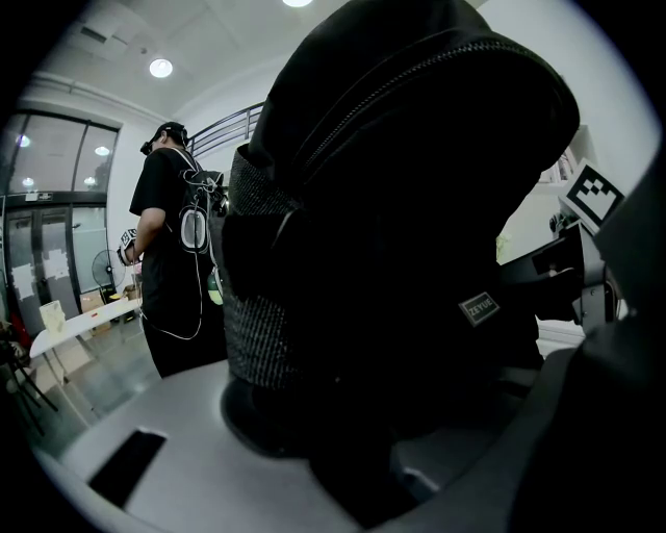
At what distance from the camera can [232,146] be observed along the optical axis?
2.028 metres
